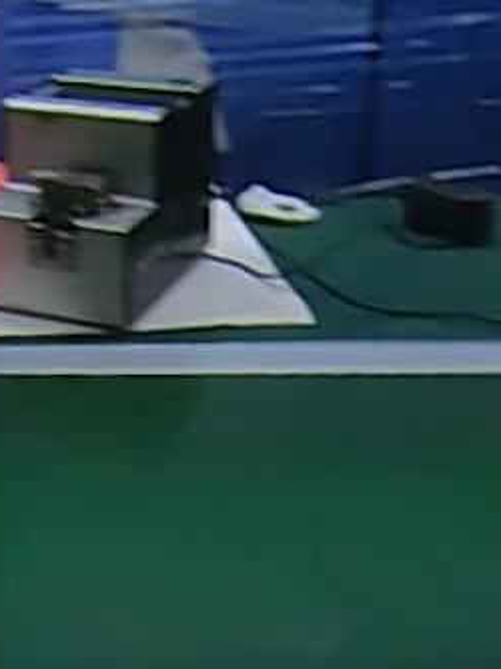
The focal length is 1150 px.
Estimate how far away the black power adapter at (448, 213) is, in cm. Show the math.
Endpoints: (401, 204), (496, 220)
Real span ~ 8.5 cm
Span in pixels = sqrt((496 - 401)**2 + (220 - 204)**2) = 96 px
Distance = focal length * real span / span in pixels = 1150 * 8.5 / 96 = 101.8 cm
